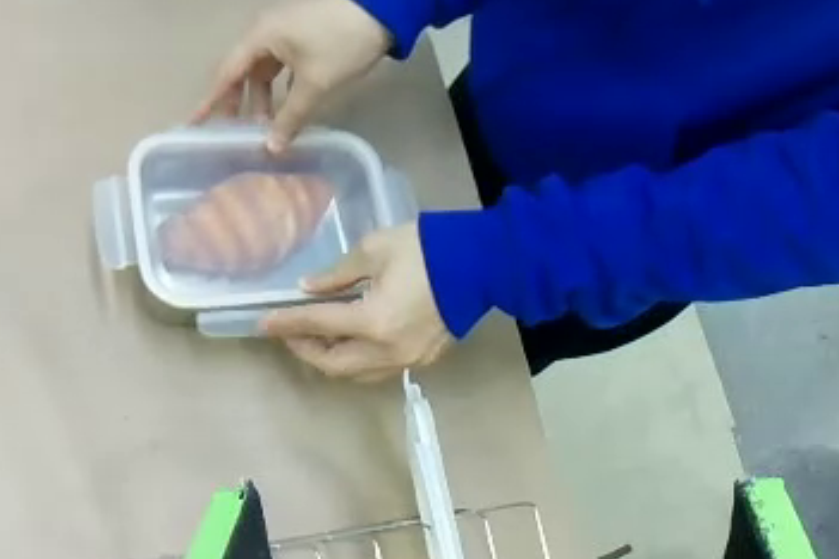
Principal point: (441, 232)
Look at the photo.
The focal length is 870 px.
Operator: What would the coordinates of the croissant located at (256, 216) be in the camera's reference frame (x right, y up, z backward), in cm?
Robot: (-13.0, 1.3, -61.4)
